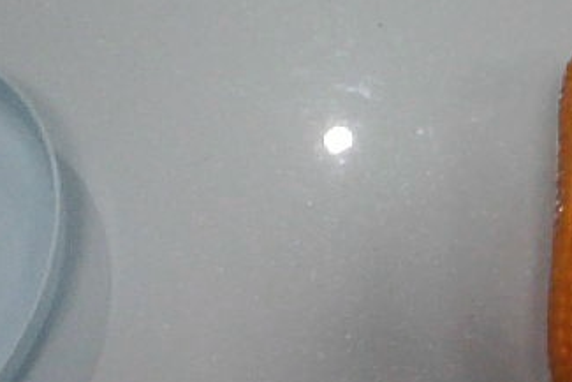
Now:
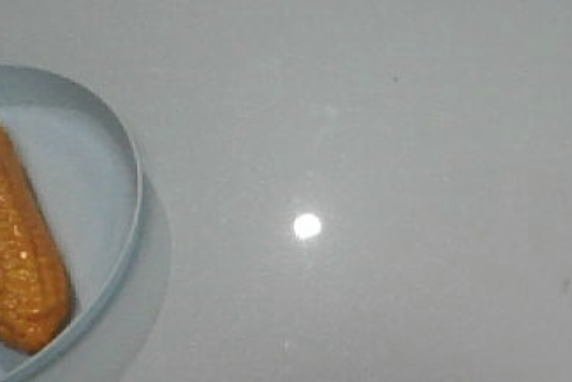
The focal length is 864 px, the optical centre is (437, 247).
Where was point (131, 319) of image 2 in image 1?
[65, 372]
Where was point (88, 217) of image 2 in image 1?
[8, 237]
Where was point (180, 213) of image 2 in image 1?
[120, 226]
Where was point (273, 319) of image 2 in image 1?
[243, 364]
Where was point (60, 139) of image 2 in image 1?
out of view
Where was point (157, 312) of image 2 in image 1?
[97, 361]
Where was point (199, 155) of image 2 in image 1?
[141, 147]
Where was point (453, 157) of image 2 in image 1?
[463, 131]
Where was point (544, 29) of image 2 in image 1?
out of view
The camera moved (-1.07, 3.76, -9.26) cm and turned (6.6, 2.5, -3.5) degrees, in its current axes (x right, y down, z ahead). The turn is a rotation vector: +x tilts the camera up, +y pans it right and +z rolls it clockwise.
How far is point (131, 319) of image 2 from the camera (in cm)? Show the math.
Same point in image 1: (65, 372)
Lens distortion: small
Without the rotation = (65, 372) rotated by (-6.6, -2.5, 3.5) degrees = (0, 454)
Shift in y = 454 − 319 = 135 px
Pixels from centre = 454 − 247 = 207 px
Depth = (focal length × move down − pixels from centre × move ahead) / shift = (864 × 3.76 − 207 × (-9.26)) / 135 = (3248.64 − (-1916.82)) / 135 = 5165.46 / 135 = 38.3 cm
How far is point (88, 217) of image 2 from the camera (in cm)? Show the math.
Same point in image 1: (8, 237)
Lens distortion: small
Without the rotation = (8, 237) rotated by (-6.6, -2.5, 3.5) degrees = (-43, 310)
Shift in x = -43 − 88 = -131 px
Pixels from centre = -43 − 437 = -480 px
Depth = (focal length × move right − pixels from centre × move ahead) / shift = (864 × (-1.07) − (-480) × (-9.26)) / (-131) = (-924.48 − 4444.8) / (-131) = -5369.28 / (-131) = 41.0 cm
